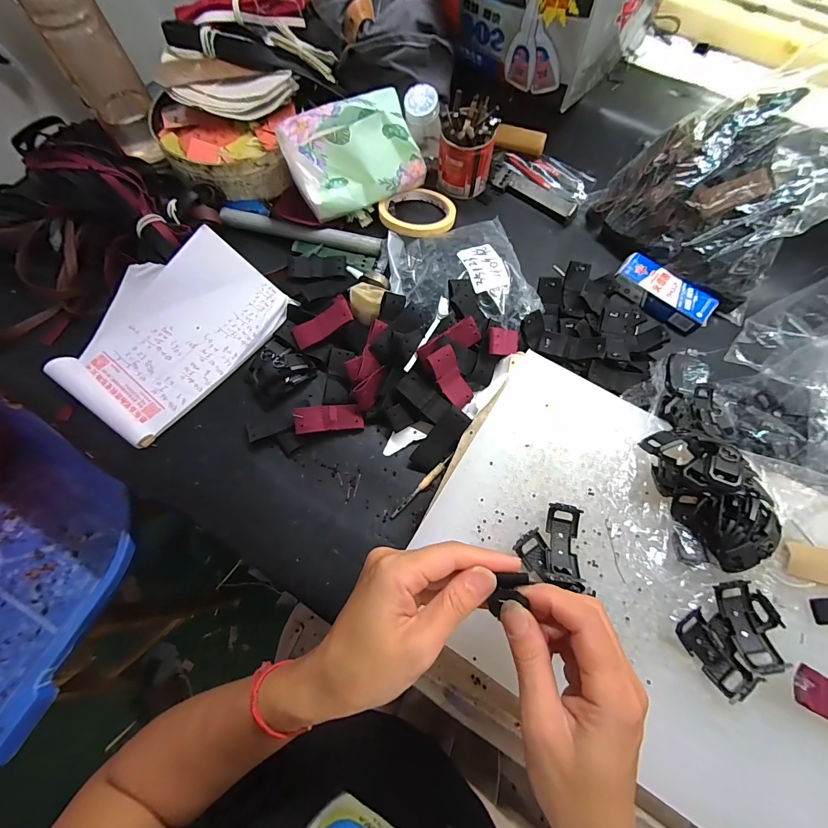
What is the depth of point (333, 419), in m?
0.374
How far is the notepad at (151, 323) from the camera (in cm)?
39.5
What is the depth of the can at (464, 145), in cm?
45.7
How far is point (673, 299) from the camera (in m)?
0.416
